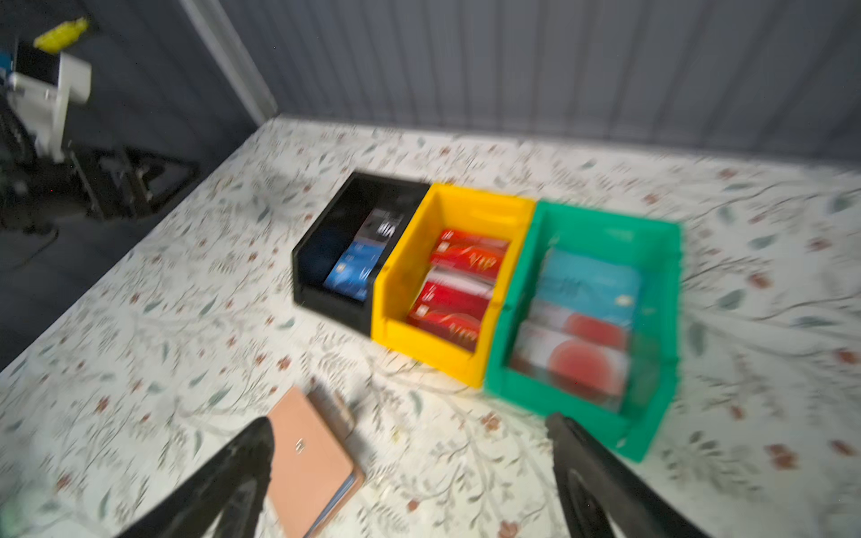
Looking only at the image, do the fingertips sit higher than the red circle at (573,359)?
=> no
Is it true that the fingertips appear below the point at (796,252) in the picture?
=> yes
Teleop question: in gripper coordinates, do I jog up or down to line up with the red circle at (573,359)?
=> down
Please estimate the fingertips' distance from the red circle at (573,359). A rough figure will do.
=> around 0.23 m
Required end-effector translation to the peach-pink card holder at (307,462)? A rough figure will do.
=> 0.10 m to the left, then 0.19 m down, then 0.11 m forward
